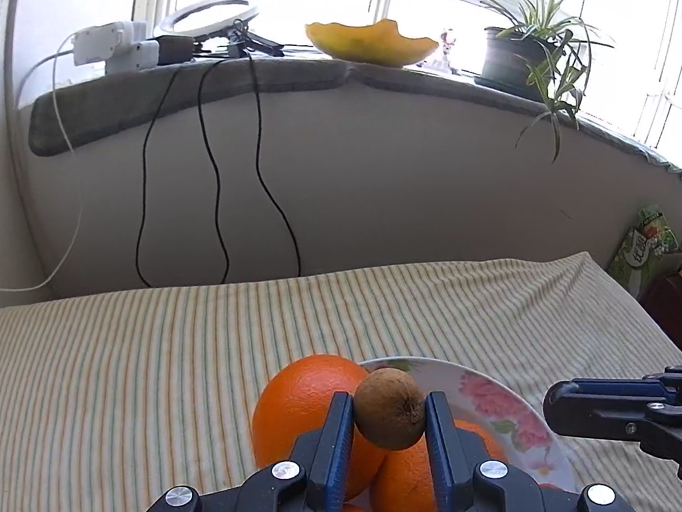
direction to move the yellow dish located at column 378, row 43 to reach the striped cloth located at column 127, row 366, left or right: left
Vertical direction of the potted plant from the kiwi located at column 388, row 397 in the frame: up
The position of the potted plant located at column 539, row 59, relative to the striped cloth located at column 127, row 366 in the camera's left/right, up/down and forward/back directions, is 41 centimeters to the right, 39 centimeters up and 17 centimeters forward.
